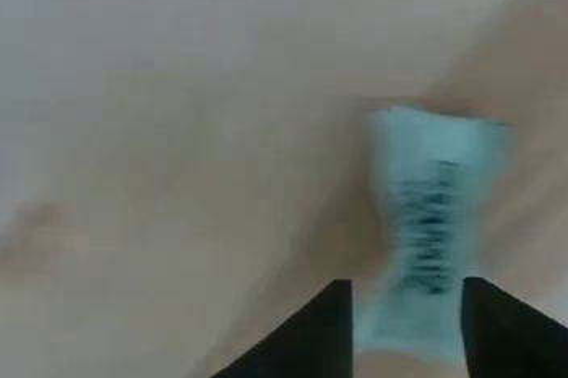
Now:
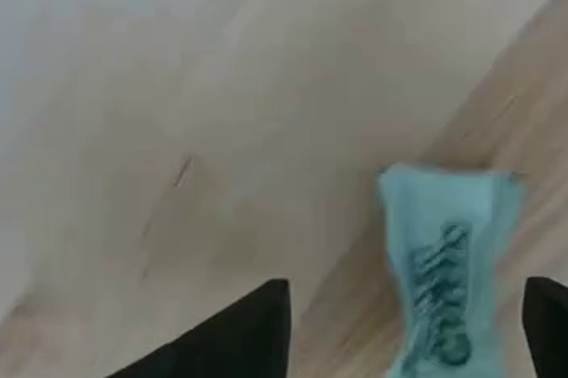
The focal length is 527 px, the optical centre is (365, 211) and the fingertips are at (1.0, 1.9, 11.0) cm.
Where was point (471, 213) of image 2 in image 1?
[459, 155]
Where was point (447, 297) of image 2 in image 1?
[432, 231]
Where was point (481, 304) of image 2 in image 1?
[464, 240]
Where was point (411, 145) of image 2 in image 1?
[404, 86]
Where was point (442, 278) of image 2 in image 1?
[428, 212]
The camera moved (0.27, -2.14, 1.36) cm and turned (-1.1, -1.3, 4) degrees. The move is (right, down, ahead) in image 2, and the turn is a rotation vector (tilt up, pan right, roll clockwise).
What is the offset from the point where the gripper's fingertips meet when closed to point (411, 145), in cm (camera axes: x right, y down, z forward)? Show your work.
In image 1: (404, 86)
Lens distortion: small
With the camera's turn undone = (404, 86) rotated by (1.1, 1.3, -4) degrees = (407, 72)
Parallax in y = 72 - 145 = -73 px
Pixels from centre = 72 - 211 = -139 px
Depth = (focal length * move down - pixels from centre * move ahead) / parallax = (527 * (-2.14) - (-139) * 1.36) / (-73) = (-1127.78 - (-189.04)) / (-73) = -938.74 / (-73) = 12.9 cm
Right of the camera = (x - centre x) * depth / focal length = (411 - 365) * 12.9 / 527 = 1.1 cm
Down from the camera = (y - centre y) * depth / focal length = (145 - 211) * 12.9 / 527 = -1.6 cm
Offset = (right, down, depth) - fingertips = (1.1, -1.6, 12.9) - (1.0, 1.9, 11.0) = (0.1, -3.5, 1.9) cm
Between the fingers? no
